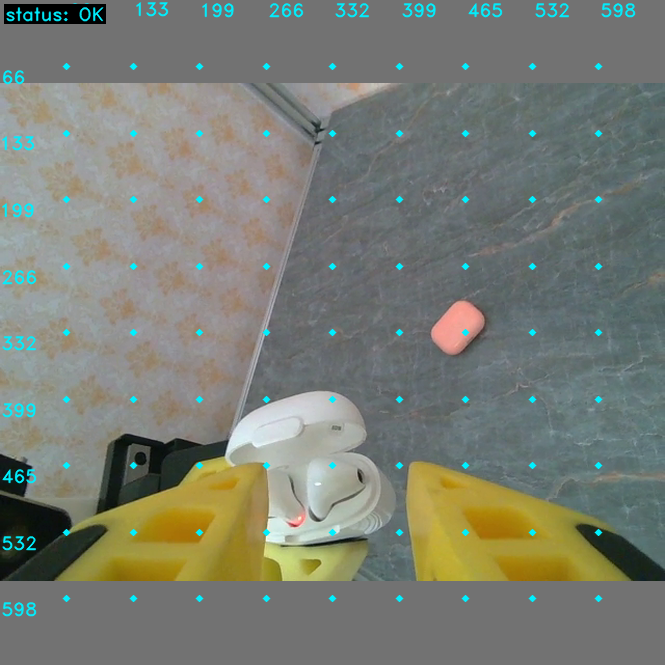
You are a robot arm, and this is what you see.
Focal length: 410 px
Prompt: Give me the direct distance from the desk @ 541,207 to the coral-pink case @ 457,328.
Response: 0.161 meters.

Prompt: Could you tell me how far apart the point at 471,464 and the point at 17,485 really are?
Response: 0.386 meters.

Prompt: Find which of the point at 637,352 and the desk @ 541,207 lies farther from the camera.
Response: The desk @ 541,207.

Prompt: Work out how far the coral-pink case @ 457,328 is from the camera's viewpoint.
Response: 0.450 meters.

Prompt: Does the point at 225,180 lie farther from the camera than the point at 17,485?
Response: Yes.

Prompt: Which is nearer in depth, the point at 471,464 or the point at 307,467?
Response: The point at 307,467.

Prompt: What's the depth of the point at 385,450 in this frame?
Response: 0.491 meters.

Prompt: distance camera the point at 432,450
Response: 0.449 meters.

